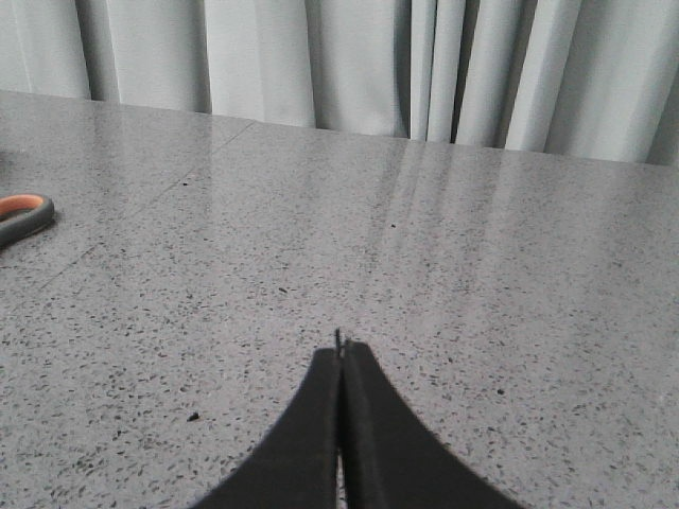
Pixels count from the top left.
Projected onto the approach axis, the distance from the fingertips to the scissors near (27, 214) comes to 8.6 inches.
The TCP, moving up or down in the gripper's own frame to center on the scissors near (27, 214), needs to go 1.1 inches down.
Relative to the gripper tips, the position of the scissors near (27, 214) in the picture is higher.
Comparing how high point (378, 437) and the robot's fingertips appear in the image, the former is lower.
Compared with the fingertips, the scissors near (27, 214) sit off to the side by 7.7 inches left.
